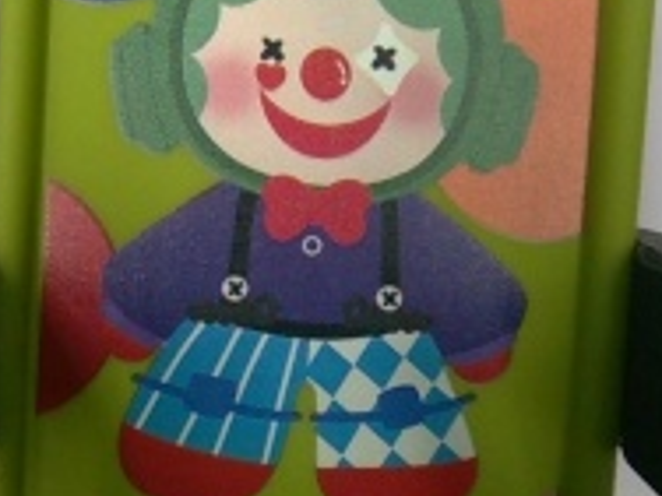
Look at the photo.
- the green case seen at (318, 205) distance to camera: 3.0 in
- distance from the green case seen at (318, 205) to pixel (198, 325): 0.7 in
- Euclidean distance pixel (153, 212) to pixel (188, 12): 0.8 in
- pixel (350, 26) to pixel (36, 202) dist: 1.4 in
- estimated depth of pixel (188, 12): 2.9 in
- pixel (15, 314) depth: 2.9 in
